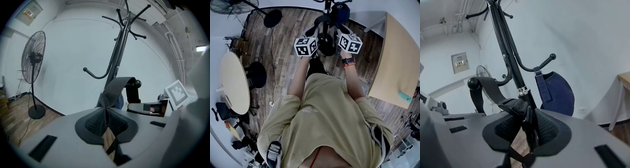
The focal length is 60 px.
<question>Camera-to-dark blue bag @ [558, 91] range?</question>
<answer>About 0.169 metres.</answer>
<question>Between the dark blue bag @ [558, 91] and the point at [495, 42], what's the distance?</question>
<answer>About 1.500 metres.</answer>
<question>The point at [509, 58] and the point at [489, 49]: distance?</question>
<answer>About 1.649 metres.</answer>
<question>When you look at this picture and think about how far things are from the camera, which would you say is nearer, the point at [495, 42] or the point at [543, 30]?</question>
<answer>The point at [543, 30].</answer>
